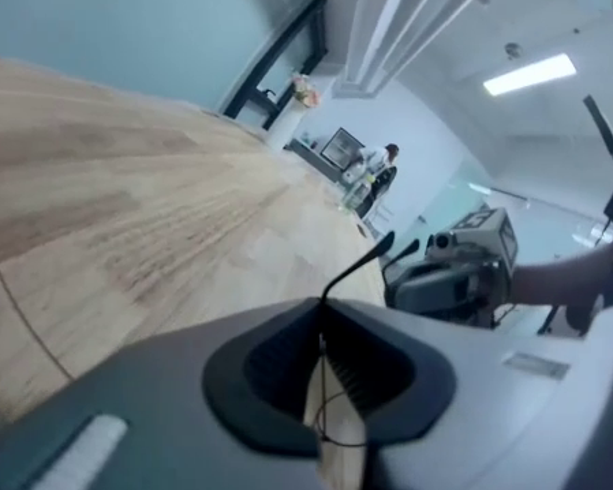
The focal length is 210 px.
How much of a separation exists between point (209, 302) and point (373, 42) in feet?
8.43

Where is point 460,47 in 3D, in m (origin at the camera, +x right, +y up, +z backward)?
(2.437, 2.958, -1.754)

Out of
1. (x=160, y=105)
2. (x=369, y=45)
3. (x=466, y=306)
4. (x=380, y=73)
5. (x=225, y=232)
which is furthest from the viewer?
(x=380, y=73)

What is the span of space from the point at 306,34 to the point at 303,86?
148.3 cm

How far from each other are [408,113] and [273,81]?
2.63 m

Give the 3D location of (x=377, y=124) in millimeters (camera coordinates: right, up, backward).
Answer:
(1248, 2068, -3058)

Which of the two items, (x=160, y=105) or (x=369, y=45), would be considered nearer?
(x=160, y=105)

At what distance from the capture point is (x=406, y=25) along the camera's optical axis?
3.043 feet

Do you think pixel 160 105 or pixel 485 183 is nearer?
pixel 160 105

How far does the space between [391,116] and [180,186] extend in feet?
12.68

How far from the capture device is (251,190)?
0.37 metres

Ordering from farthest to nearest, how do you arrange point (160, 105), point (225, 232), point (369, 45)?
point (369, 45), point (160, 105), point (225, 232)

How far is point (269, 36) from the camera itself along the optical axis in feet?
3.20

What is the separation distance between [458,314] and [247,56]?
1.68 meters

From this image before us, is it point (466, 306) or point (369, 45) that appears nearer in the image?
point (466, 306)

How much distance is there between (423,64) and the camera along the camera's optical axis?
2510 millimetres

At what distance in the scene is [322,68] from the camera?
193.7 centimetres

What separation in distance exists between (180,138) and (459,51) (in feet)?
13.74

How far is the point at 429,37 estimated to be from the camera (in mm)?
903

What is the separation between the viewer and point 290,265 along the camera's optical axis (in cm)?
27.0

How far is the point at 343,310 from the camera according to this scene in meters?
0.11

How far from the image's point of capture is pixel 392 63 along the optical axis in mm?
1670

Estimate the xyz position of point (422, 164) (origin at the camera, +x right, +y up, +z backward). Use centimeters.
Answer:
(215.3, 141.9, -325.7)
